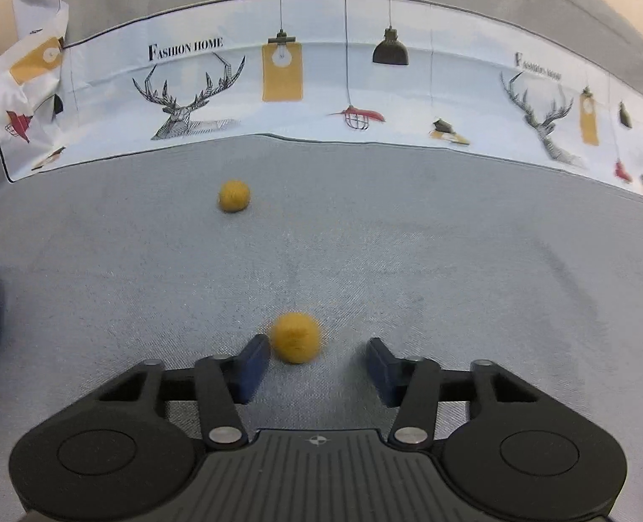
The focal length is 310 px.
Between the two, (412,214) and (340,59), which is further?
(340,59)

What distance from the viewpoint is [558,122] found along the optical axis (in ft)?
1.412

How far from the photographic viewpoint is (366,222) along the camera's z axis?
238 mm

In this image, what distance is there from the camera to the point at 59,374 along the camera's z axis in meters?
0.126

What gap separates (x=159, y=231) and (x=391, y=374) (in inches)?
8.07

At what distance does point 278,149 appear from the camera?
0.320 m

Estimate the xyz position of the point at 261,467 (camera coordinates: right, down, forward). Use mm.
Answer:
(-11, 37, 47)

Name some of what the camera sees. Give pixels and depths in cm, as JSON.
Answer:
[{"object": "white cloth", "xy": [322, 86], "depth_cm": 42.7}, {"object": "mustard-yellow fruit", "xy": [296, 337], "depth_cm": 14.7}]

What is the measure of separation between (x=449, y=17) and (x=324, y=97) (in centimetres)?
25.7

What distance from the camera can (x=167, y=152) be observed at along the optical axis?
0.321 meters

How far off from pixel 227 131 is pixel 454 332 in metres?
0.338

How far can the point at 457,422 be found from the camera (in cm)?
11.4

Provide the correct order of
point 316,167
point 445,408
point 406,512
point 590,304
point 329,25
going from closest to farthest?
point 406,512, point 445,408, point 590,304, point 316,167, point 329,25

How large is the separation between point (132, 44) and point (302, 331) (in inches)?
20.94

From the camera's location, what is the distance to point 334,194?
0.263 meters

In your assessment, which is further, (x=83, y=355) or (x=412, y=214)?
(x=412, y=214)

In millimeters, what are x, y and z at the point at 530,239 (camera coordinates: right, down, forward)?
(187, -21, 237)

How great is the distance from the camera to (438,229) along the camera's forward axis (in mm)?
237
